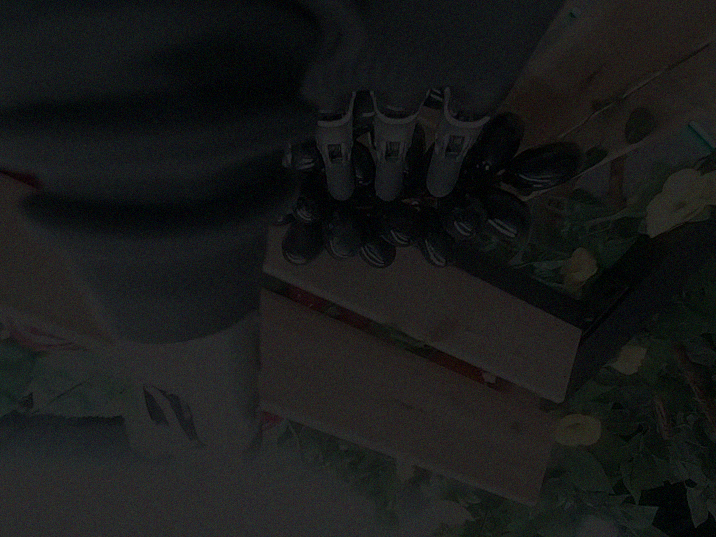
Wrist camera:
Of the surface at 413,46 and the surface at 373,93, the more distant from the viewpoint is the surface at 373,93.
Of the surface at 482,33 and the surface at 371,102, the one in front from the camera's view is the surface at 482,33.
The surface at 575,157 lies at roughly 15.2 centimetres from the camera.
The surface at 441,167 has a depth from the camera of 14.8 centimetres.
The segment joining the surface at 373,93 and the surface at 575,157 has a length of 9.2 centimetres.
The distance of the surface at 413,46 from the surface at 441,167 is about 8.8 centimetres.
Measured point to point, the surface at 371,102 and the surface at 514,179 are 7.4 centimetres apart.
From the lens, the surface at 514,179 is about 16.3 centimetres away.
